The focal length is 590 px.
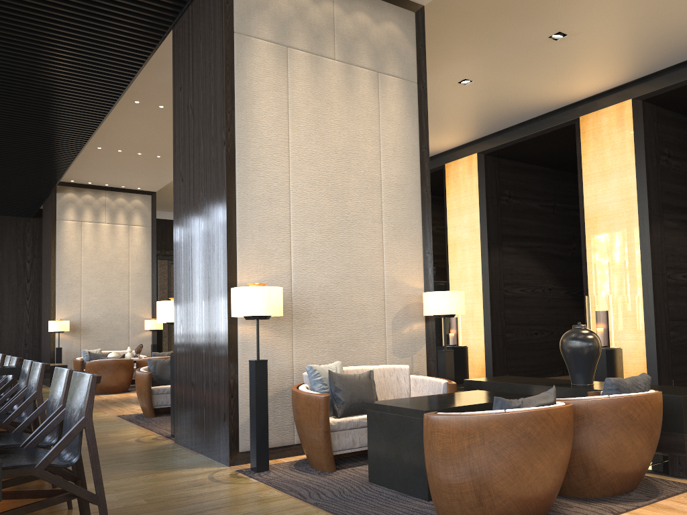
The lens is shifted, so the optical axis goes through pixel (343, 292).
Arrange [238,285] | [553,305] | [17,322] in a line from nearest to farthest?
[238,285], [553,305], [17,322]

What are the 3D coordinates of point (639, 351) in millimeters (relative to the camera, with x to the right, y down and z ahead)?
(4118, 823, 8276)

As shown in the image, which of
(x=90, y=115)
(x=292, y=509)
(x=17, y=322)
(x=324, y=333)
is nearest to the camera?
(x=292, y=509)

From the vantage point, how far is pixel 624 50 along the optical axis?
740 cm

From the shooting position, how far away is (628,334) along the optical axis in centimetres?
840

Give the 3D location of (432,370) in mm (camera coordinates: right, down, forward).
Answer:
(843, 739, 5636)

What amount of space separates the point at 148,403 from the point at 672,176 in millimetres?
7921

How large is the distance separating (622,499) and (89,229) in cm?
1167

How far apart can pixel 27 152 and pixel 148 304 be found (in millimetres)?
4398

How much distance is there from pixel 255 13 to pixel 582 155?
6.08 meters

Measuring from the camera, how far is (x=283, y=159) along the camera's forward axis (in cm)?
489

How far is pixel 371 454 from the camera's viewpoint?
386cm

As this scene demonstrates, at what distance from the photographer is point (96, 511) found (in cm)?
338

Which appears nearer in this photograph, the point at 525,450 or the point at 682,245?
the point at 525,450

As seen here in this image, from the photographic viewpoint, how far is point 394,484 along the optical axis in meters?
3.65

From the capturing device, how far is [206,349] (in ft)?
15.9

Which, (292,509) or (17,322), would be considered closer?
(292,509)

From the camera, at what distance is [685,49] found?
24.3 feet

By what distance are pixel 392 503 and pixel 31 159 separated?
29.9 feet

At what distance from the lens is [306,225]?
4975 mm

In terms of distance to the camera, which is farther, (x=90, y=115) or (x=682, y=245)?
(x=682, y=245)

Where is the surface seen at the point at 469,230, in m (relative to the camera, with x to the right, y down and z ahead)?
(2.33, -1.15, 10.99)

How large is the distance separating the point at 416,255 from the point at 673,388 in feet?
7.89
